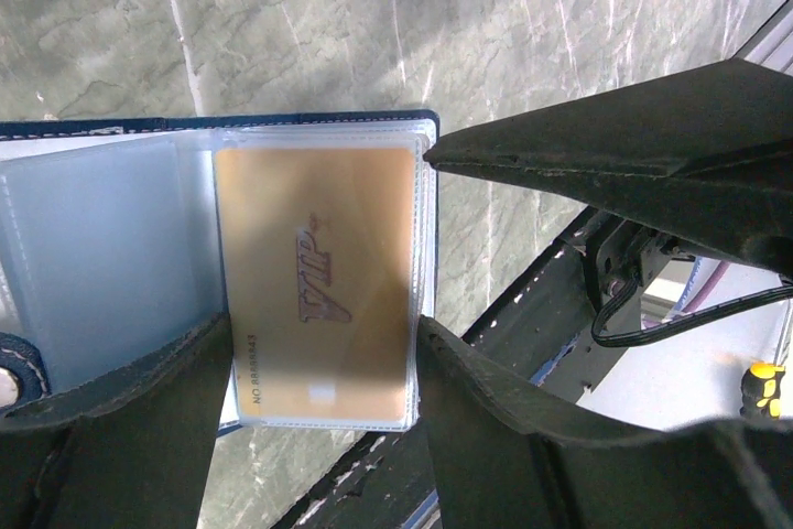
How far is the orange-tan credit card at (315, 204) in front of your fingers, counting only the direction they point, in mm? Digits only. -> 15
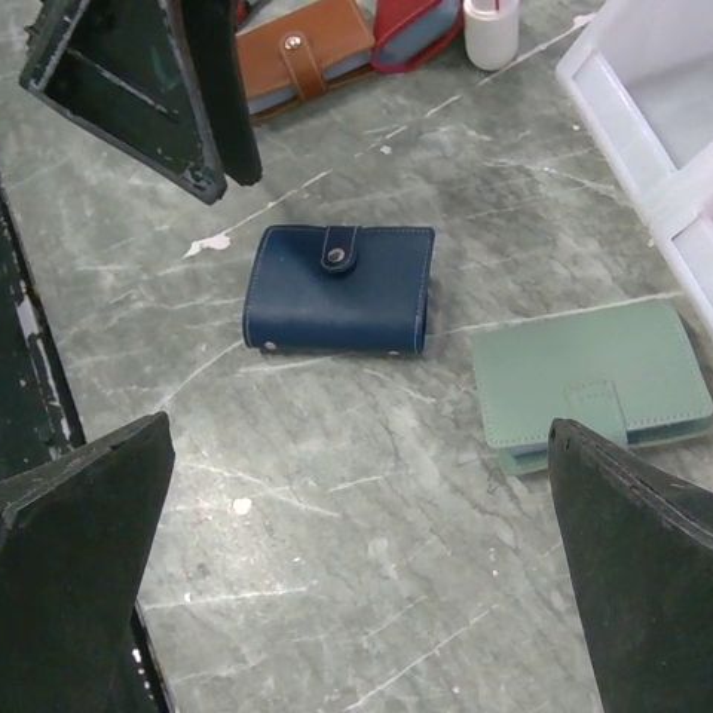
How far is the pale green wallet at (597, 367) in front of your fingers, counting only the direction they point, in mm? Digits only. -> 117
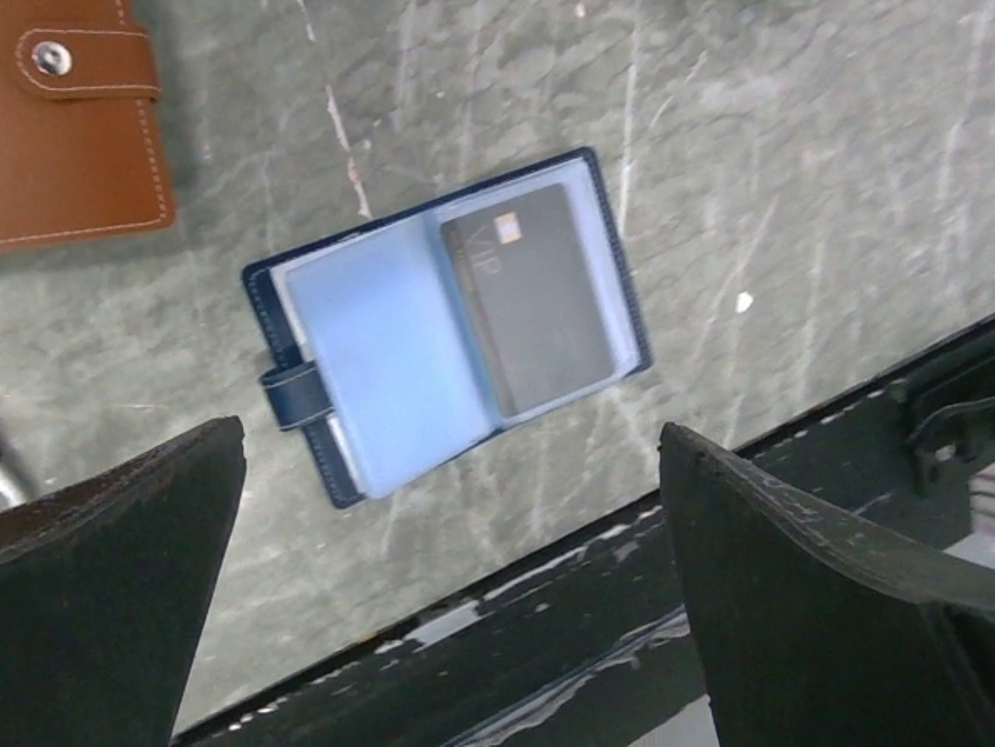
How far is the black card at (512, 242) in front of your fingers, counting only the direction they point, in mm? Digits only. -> 135
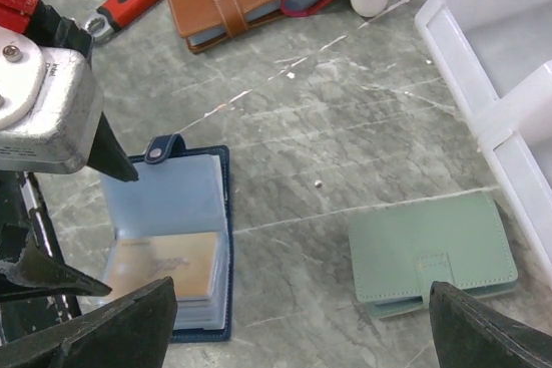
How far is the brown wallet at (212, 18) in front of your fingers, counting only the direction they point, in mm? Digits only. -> 326
